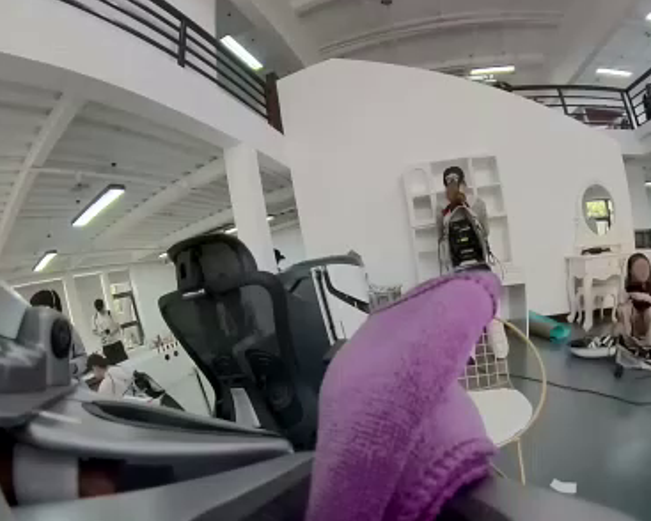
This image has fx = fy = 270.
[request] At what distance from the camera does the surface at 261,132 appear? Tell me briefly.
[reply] Depth: 2.94 m.
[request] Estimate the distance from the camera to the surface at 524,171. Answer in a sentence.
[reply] It's about 2.44 m away.
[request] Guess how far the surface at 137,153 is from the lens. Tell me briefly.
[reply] 2.66 m or so.
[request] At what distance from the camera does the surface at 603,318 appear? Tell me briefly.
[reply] About 2.00 m.
